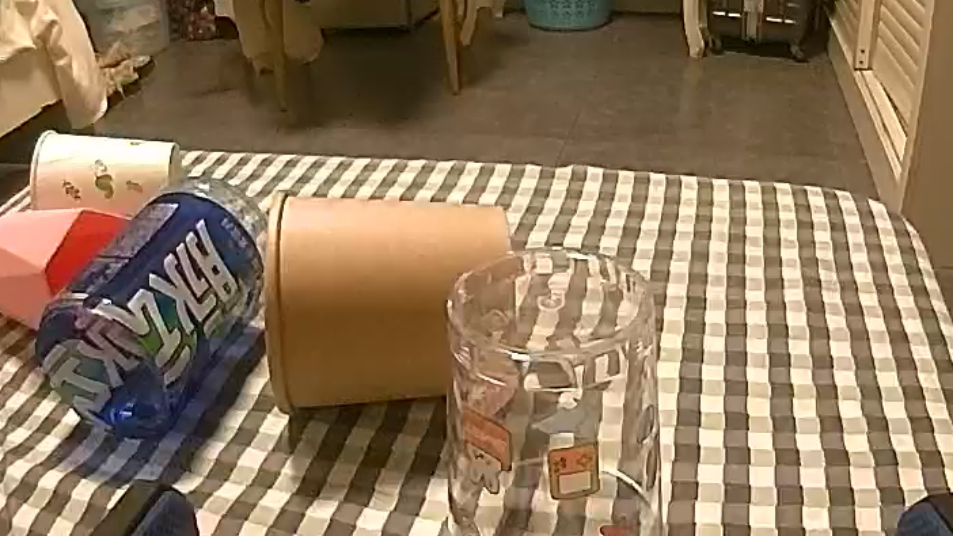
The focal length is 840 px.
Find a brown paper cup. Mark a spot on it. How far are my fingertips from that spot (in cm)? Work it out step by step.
Where the fingertips would meet: at (556, 480), depth ≈ 12.9 cm
Brown paper cup: at (375, 297), depth ≈ 28.1 cm
Ahead = object depth − fingertip depth = 28.1 − 12.9 = 15.2 cm
Right of the fingertips ≈ -6.0 cm
Down from the fingertips ≈ -2.0 cm
Total distance = √(ahead² + right² + down²) = √(15.2² + (-6.0)² + (-2.0)²) = 16.5 cm
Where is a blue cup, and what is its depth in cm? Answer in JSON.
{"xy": [158, 324], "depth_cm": 28.6}
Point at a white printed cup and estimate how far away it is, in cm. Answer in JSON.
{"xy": [103, 168], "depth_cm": 41.1}
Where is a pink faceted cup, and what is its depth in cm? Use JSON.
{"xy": [42, 257], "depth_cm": 32.2}
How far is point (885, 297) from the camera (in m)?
0.384
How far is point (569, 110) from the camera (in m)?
2.043
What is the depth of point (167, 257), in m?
0.307
